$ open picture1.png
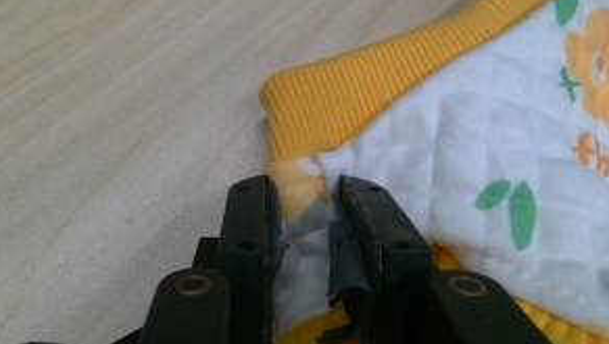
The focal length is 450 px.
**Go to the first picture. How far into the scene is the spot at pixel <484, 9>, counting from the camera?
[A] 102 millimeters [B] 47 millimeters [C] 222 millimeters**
A

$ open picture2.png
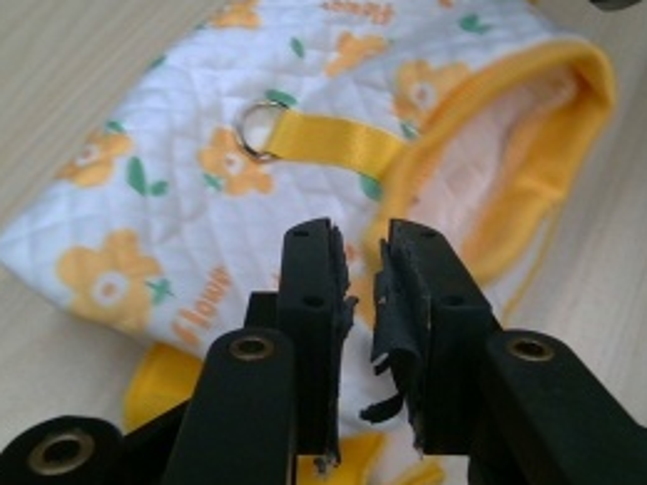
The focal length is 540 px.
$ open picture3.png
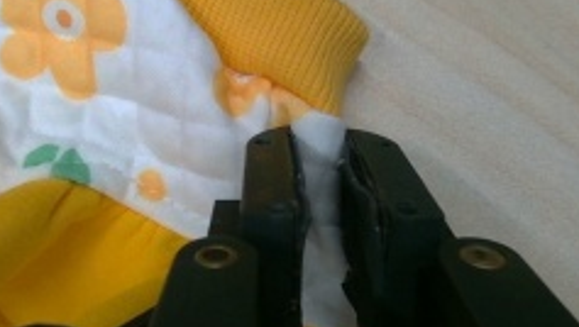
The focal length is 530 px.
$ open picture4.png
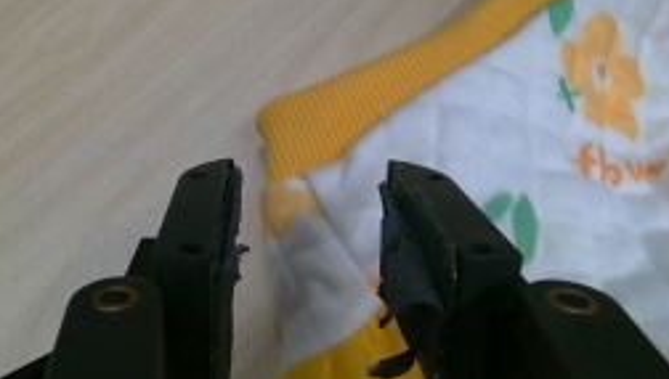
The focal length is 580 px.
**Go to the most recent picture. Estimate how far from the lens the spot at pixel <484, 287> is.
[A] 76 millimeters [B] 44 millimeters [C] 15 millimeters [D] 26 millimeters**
A

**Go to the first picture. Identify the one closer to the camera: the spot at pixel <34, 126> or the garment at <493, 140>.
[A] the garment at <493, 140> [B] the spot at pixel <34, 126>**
A

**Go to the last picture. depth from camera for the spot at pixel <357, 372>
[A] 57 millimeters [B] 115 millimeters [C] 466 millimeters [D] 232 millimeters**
B

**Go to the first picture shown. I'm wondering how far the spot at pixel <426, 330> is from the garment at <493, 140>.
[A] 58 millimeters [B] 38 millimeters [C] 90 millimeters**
B

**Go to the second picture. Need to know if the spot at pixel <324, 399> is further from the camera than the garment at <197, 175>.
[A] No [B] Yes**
A

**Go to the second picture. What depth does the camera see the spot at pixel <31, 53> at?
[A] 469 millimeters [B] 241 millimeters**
B

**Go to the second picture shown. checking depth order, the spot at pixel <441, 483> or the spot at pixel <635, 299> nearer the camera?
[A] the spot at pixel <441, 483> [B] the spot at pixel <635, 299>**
A

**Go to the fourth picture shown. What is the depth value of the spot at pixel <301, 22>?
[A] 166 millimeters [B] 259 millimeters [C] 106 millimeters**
A

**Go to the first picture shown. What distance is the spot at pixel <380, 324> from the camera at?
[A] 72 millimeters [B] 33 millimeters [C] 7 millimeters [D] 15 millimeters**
A

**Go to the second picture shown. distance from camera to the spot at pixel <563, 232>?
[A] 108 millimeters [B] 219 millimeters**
B

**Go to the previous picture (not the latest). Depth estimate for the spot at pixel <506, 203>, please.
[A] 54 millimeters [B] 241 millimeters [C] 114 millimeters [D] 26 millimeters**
C

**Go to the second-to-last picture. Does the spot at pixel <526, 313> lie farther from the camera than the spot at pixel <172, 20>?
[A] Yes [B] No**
B

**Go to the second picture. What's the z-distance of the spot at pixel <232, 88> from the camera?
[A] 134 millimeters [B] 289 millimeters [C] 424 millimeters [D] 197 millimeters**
D

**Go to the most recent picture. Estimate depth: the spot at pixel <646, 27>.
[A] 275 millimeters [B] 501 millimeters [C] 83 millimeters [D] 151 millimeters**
D

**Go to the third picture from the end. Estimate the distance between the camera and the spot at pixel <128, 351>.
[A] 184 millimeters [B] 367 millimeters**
A

